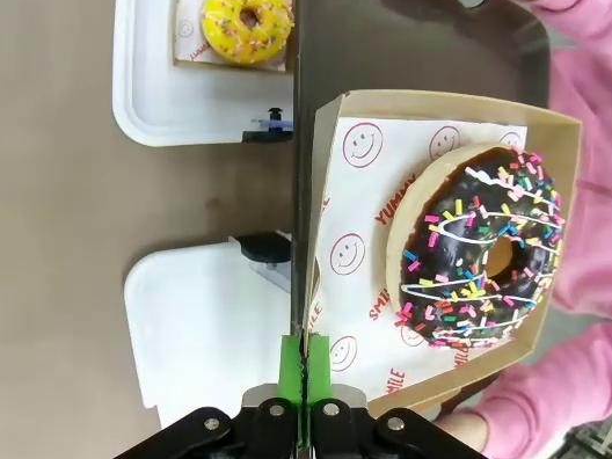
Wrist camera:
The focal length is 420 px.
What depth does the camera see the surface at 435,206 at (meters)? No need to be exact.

0.14 m.

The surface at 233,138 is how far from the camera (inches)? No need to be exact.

16 in.

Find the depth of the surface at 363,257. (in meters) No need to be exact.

0.16 m.

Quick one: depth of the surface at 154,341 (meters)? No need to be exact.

0.43 m.

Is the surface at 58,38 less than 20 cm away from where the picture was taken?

No.

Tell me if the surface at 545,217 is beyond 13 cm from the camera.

Yes.

